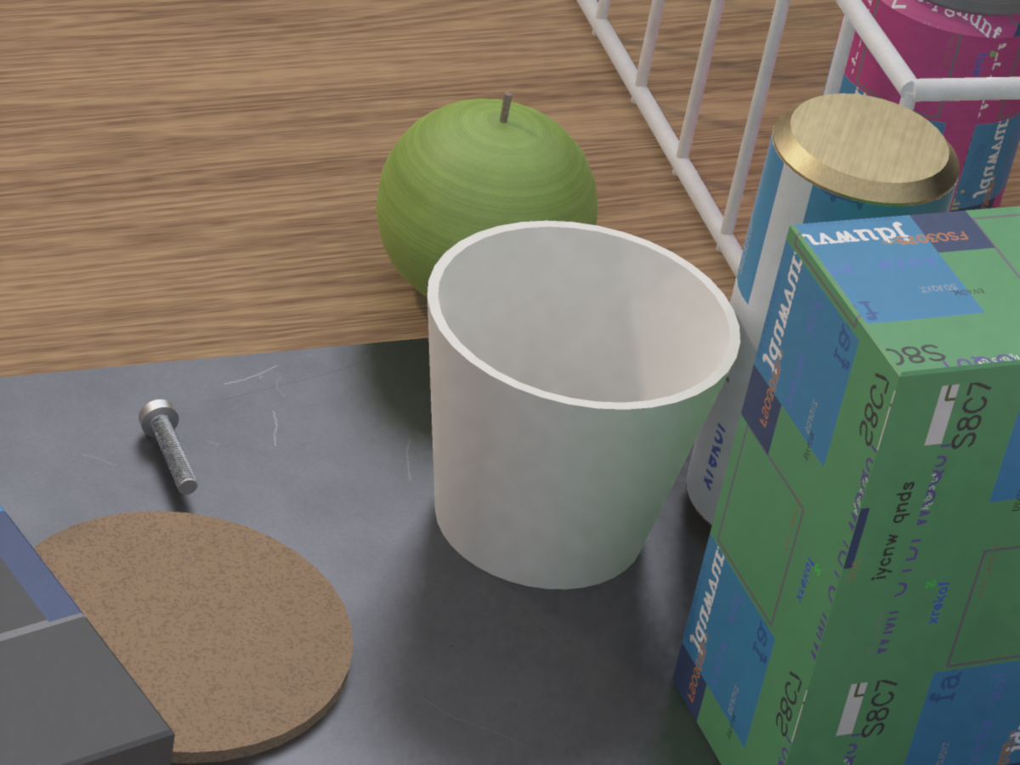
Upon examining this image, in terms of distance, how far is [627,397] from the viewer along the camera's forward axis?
930mm

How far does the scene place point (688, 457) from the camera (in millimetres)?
961

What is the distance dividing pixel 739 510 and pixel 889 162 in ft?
0.357

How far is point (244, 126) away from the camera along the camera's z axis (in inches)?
42.19

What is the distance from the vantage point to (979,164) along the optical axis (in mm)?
1020

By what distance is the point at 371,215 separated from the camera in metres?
1.041

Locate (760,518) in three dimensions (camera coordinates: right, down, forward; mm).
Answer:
(65, 36, 816)

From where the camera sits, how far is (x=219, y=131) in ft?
3.500

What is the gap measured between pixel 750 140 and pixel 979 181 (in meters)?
0.076

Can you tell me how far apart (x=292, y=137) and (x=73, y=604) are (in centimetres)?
48.0

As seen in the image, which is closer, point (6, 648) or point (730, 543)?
point (6, 648)

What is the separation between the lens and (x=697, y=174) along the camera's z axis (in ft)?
3.540

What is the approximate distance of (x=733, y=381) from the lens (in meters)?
0.903

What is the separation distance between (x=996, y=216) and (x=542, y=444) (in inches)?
5.57

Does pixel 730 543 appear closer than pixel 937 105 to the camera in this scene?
Yes

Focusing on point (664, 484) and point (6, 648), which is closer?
point (6, 648)

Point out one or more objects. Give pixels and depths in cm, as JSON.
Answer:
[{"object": "cup", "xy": [574, 337], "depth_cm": 92.9}]

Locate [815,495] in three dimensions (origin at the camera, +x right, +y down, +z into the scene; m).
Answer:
(0.077, 0.028, 0.786)
